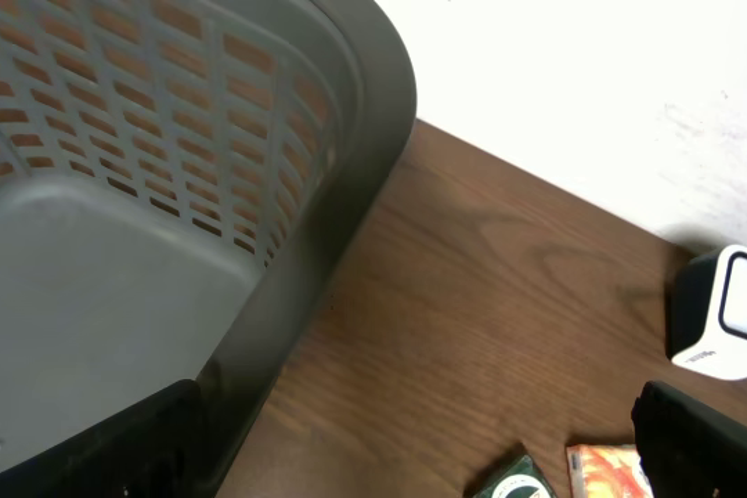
Left or right of the claw is the grey basket at pixel <179, 118>? Return JSON.
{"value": "left"}
up/down in my cam frame to face the grey basket at pixel <179, 118>
Return JSON.
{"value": "up"}
How far from the camera would you say the grey basket at pixel <179, 118> is? Use m. Return JSON.
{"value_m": 0.258}
